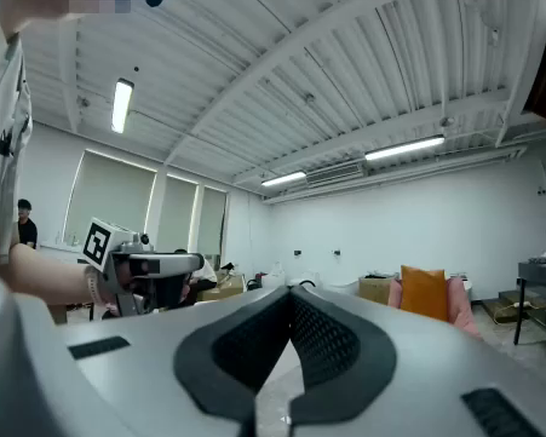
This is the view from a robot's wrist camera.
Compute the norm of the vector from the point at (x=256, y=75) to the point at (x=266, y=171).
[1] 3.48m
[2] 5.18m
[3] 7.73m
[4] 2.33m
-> 4
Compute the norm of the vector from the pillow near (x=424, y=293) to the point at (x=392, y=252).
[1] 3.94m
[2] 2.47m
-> 2
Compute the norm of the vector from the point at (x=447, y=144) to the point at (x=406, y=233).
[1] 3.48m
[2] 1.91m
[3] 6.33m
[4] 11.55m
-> 2
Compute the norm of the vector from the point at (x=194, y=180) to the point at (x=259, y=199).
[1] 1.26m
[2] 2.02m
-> 2
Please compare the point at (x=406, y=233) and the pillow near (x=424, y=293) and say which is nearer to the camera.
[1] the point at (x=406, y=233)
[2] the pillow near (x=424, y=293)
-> 2
